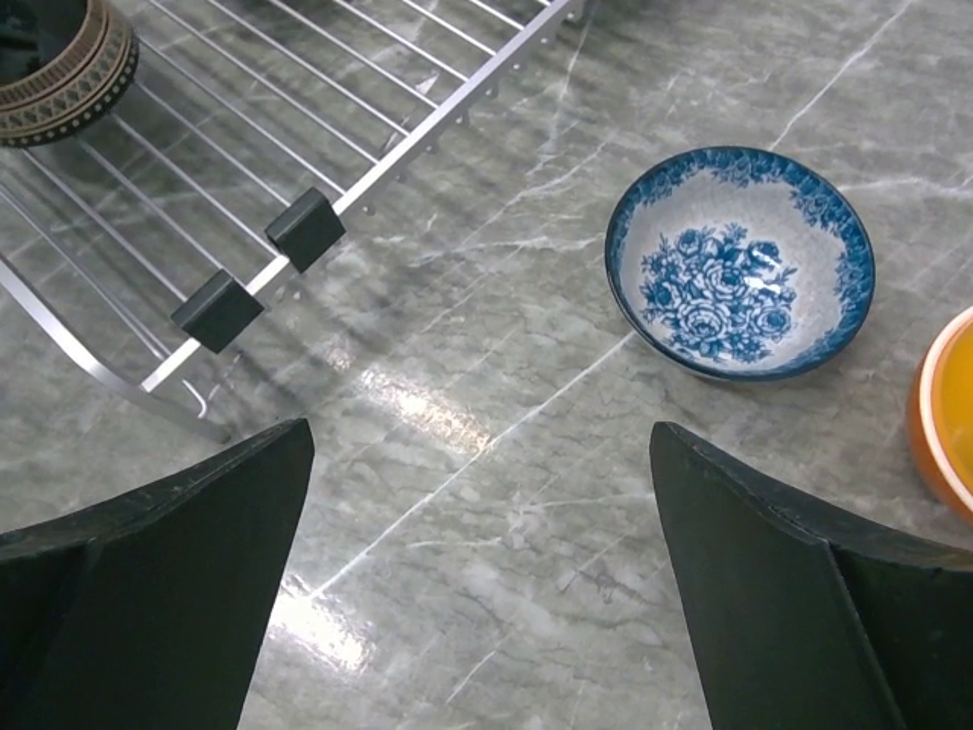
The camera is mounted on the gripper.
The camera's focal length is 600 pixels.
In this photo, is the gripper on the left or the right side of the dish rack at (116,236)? right
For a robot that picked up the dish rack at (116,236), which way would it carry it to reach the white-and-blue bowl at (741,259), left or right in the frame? right
